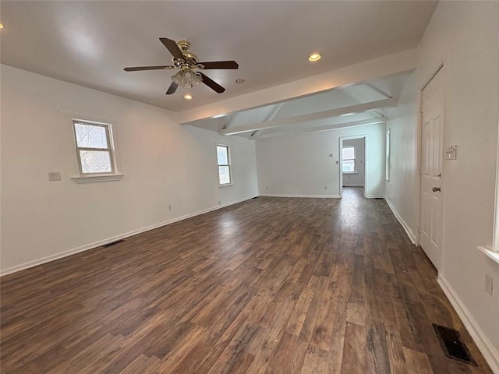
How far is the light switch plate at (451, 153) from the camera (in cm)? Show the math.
Opposite edges: (451, 145), (451, 160)
True size ≈ 12.6 cm
Size in the image = 160 - 145 = 15 px
Focal length ≈ 190 px
Depth = focal length · true size / size in the image = 190 · 12.6 / 15 = 159.6 cm
